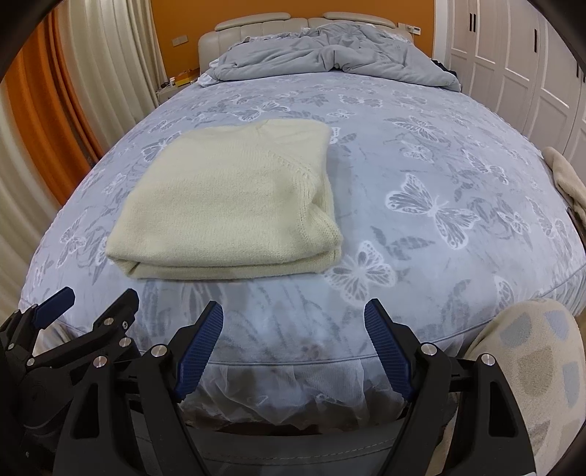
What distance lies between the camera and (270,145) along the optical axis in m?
0.23

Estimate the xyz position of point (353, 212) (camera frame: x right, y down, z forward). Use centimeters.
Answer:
(6.9, -4.0, 25.5)

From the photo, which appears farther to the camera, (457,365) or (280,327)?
(280,327)

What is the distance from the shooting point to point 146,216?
0.18m

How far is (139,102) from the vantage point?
49.03 inches

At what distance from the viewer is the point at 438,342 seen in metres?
0.17

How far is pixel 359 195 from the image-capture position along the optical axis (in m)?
0.27

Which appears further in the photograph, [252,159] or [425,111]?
[425,111]

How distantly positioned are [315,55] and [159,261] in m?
1.24

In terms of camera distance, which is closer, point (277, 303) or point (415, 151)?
point (277, 303)

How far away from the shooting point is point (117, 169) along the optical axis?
0.41 m

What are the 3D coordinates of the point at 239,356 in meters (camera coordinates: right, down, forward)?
(-0.048, 0.095, 0.179)

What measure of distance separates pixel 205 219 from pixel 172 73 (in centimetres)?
242.1

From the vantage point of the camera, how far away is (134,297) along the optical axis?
13.1cm

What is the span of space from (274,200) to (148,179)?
0.14 meters

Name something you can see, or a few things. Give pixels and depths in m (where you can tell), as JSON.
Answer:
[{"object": "bed", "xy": [439, 164], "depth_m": 0.316}, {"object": "beige cloth", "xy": [566, 179]}]

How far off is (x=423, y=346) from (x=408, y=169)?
1.017ft

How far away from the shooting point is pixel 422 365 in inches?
2.53
